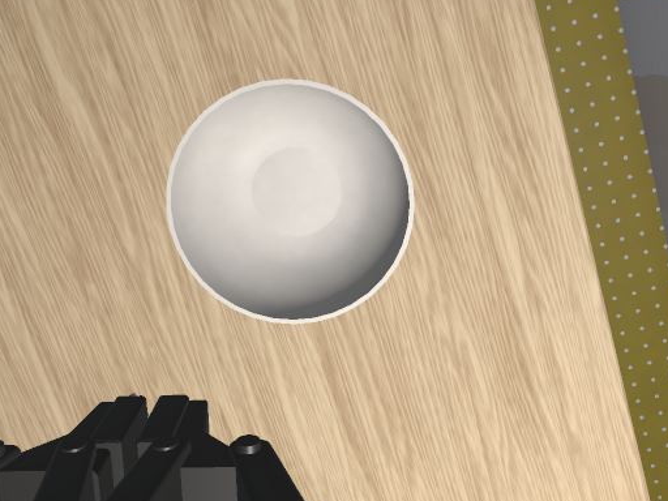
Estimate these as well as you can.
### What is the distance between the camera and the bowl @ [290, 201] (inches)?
Roughly 19.4in from the viewpoint.

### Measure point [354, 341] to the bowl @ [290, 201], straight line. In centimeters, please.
Close to 11.2cm.

